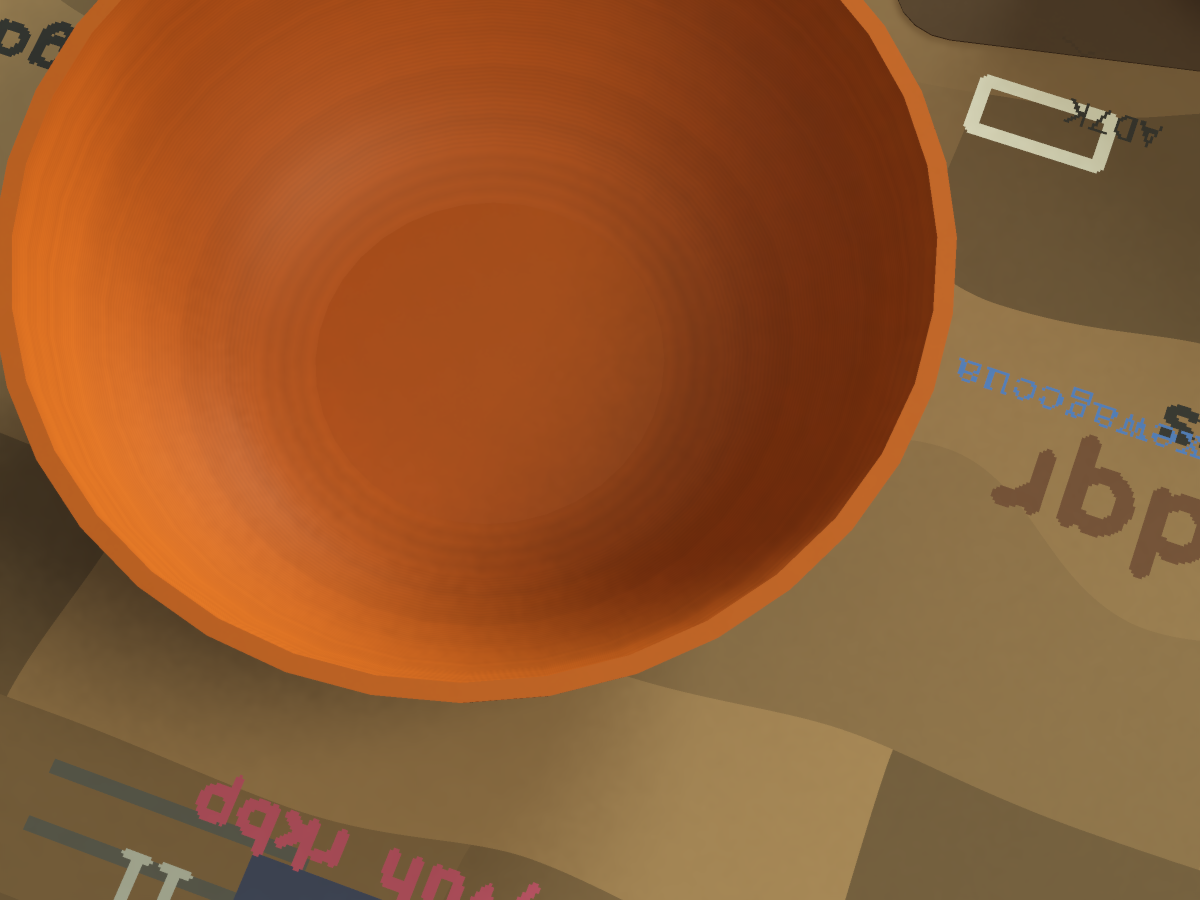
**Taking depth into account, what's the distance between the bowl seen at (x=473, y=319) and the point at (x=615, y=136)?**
roughly 4.1cm

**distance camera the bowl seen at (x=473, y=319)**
roughly 45.1cm

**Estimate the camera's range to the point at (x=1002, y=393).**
roughly 45.0cm

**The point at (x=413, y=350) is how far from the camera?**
roughly 44.9cm

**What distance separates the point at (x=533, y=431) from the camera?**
roughly 44.4cm

